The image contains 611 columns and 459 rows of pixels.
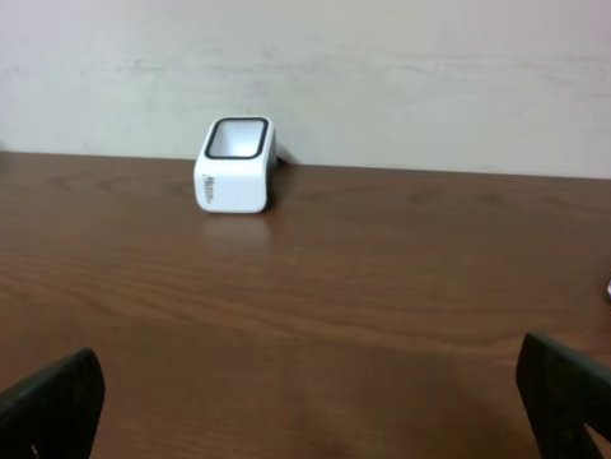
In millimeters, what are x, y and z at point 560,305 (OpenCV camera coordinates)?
(217, 65, 352)

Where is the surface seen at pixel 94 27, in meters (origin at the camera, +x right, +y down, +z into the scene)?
(-0.308, -0.295, 0.593)

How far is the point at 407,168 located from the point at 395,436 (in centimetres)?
41.8

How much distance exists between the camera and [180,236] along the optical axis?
470 mm

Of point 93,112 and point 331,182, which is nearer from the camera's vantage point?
point 331,182

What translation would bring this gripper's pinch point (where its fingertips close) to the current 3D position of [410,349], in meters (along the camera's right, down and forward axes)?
(0.082, 0.057, 0.222)

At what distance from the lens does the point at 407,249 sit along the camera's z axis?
0.431 metres

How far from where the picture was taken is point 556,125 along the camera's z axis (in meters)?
0.533

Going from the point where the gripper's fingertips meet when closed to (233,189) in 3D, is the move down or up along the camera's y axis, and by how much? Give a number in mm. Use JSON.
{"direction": "up", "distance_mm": 82}

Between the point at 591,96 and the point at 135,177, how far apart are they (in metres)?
0.622

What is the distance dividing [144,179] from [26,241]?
0.604 feet

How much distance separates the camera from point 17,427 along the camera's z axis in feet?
0.222

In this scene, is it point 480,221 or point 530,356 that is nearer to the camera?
point 530,356

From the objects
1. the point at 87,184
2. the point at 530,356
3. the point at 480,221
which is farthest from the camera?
the point at 87,184

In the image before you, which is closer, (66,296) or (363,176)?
(66,296)

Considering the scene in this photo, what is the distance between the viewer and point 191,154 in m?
0.665

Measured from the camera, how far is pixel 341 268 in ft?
1.336

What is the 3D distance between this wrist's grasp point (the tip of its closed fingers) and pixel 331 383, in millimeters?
212

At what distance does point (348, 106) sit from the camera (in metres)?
0.575

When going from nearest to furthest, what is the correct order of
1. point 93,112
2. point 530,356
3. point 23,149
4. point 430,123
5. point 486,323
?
point 530,356 → point 486,323 → point 430,123 → point 93,112 → point 23,149

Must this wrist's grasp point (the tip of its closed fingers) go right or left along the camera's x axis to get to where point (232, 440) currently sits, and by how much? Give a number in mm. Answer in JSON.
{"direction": "left", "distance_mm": 45}

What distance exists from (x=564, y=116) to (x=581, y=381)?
557 mm

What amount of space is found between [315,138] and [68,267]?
0.363 metres

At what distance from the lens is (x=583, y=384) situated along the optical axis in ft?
0.244

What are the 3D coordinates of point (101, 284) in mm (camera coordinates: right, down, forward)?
(-199, 54, 398)

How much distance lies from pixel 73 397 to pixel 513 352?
1.020 ft

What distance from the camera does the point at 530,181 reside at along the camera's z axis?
55.5 centimetres
